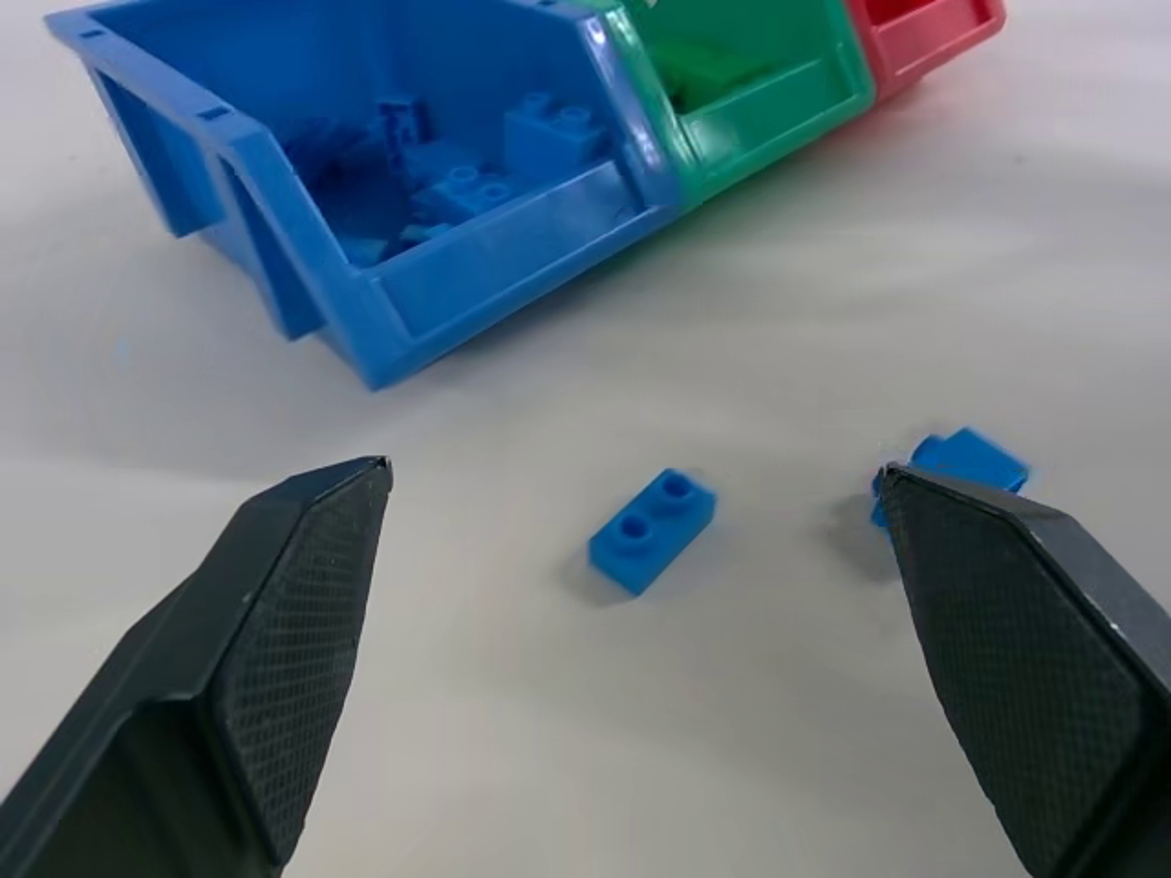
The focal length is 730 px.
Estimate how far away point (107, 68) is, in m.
0.216
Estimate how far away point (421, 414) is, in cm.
21.6
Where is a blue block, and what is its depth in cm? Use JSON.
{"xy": [644, 538], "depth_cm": 17.0}
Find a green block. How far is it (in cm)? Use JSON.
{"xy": [738, 114], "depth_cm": 26.2}
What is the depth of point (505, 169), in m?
0.254
